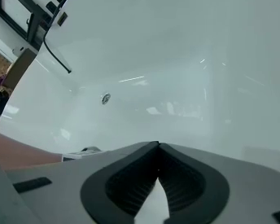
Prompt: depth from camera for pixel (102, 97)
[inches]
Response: ~27.7 in

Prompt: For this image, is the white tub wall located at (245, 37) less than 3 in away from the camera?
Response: no

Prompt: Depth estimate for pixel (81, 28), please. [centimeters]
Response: ~43.5 cm

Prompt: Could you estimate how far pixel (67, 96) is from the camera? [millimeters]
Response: ~981 mm

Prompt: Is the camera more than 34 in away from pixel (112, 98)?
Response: no

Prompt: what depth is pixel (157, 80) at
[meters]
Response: ~0.479 m

